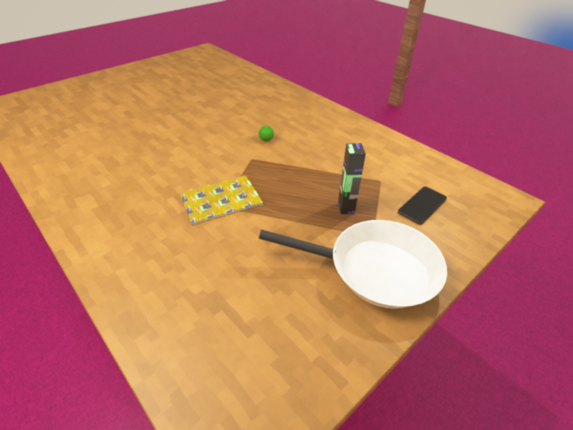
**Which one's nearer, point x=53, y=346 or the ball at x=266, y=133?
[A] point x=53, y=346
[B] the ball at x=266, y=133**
[B]

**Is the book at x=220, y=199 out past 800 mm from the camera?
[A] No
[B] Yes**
[B]

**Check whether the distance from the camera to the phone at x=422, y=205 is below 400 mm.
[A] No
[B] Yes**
[A]

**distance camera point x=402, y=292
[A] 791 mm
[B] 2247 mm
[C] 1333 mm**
[A]

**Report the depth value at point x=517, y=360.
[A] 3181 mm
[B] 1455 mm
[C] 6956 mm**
[B]

